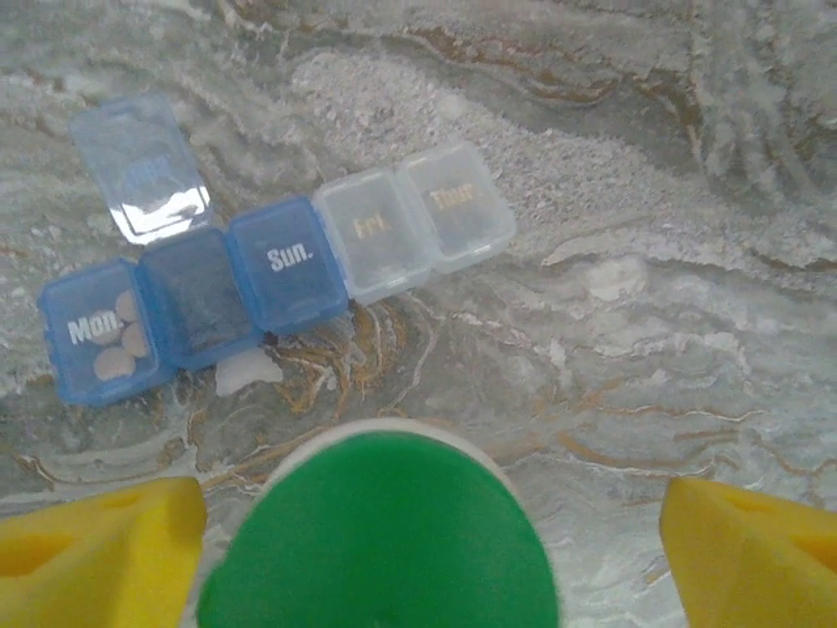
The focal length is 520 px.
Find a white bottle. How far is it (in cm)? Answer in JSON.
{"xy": [379, 530], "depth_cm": 6.5}
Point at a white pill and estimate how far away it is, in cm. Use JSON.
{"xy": [249, 376], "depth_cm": 16.8}
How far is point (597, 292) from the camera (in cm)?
18.4
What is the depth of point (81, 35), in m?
0.204
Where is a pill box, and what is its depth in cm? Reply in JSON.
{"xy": [281, 268], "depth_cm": 15.6}
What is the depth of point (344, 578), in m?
0.062
